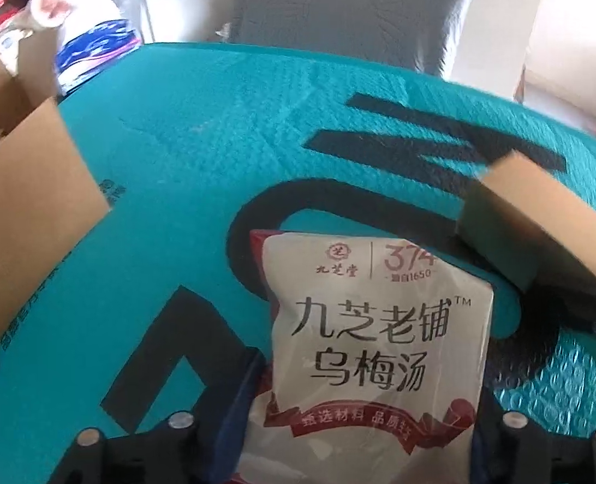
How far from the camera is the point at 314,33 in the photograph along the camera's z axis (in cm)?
45.2

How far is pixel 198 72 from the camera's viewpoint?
30.5cm

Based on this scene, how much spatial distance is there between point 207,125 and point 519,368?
0.25m

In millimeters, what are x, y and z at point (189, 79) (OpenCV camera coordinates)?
(-113, -162, 297)

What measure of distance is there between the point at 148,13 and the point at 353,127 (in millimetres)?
1974

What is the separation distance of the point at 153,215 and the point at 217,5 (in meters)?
2.25

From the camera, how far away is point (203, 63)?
1.054ft

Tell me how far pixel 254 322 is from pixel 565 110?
99.83 inches

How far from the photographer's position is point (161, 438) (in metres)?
0.07

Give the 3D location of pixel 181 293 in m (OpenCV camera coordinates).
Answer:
(-0.055, 0.023, 0.148)

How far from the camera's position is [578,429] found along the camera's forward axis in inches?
3.37

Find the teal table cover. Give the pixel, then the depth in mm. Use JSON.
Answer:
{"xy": [215, 169], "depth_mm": 201}

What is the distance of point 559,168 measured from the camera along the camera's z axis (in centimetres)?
17.2

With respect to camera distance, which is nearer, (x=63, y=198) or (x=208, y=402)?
(x=208, y=402)

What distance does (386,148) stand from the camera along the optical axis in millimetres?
200

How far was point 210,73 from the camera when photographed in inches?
11.82

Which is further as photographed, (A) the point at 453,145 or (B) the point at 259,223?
(A) the point at 453,145

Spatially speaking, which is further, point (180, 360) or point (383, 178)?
point (383, 178)
